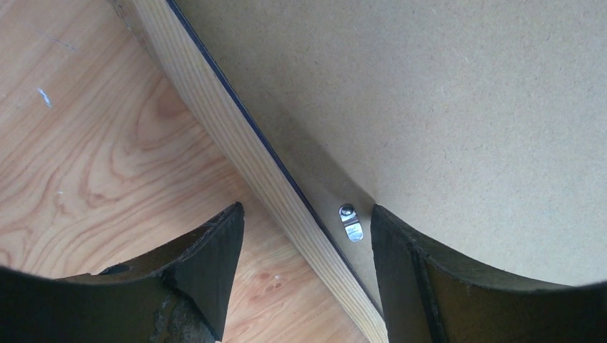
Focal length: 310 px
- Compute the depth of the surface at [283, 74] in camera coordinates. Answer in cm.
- Around 12.4 centimetres
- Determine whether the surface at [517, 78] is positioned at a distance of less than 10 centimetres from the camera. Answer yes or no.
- No
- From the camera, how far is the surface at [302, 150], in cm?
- Around 14.2 centimetres
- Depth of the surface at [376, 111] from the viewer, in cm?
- Around 13.6 centimetres
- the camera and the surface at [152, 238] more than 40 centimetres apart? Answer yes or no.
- No
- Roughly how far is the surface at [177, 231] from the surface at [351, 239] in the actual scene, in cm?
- Around 9.0 centimetres
